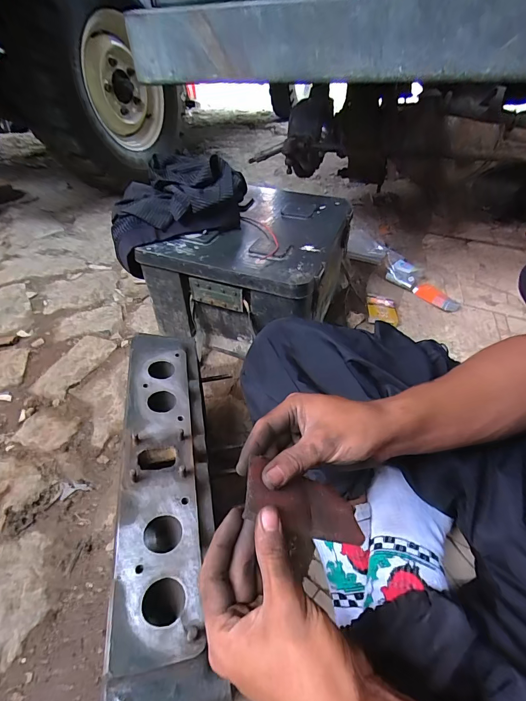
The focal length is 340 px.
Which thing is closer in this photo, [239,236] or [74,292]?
[239,236]

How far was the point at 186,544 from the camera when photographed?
325 millimetres

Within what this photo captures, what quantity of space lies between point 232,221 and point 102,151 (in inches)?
34.55

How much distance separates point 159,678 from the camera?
0.258 m

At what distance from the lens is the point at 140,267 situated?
0.694 m

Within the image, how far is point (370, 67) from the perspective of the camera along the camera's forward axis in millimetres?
513

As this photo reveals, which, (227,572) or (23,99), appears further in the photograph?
(23,99)

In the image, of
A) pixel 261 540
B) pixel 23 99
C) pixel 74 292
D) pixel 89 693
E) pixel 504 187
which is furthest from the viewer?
pixel 504 187

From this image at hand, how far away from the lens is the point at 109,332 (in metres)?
0.834

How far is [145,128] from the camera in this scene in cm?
144.9

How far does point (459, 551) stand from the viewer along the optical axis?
0.476 m

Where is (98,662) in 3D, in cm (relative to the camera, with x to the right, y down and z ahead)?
(-18.9, 35.8, 39.3)

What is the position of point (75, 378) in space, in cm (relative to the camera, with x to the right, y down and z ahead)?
(-38.5, 5.7, 70.4)

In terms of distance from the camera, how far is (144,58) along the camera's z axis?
567mm

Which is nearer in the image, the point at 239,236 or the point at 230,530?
the point at 230,530

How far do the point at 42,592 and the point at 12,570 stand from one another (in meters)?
0.054

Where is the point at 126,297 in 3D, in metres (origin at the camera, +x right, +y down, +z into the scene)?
(-0.382, -0.147, 0.960)

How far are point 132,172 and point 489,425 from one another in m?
1.498

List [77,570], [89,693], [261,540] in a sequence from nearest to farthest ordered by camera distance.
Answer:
[261,540], [89,693], [77,570]

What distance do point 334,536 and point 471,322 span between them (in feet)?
2.440

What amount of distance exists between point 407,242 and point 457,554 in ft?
3.151

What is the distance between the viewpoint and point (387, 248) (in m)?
1.094

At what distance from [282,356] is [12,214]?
4.832ft
